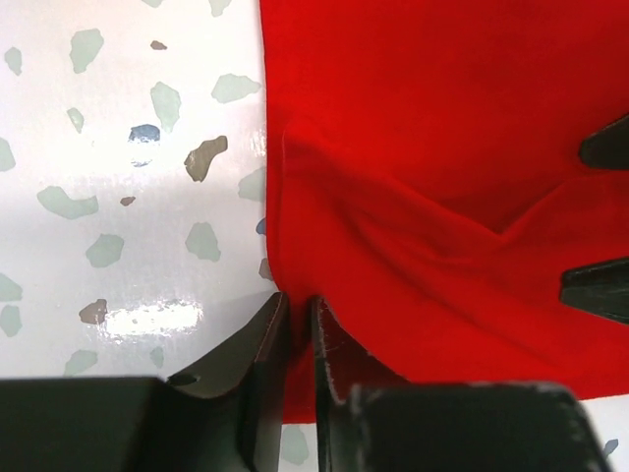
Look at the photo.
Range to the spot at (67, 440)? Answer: 3.0 cm.
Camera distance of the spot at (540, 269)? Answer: 16.3 cm.
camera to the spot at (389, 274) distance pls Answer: 15.4 cm.
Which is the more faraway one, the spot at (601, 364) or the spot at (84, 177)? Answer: The spot at (601, 364).
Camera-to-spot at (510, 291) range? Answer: 16.2 cm.
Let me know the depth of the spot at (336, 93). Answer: 14.5 cm.
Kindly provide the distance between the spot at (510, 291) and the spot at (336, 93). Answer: 10.9 cm.
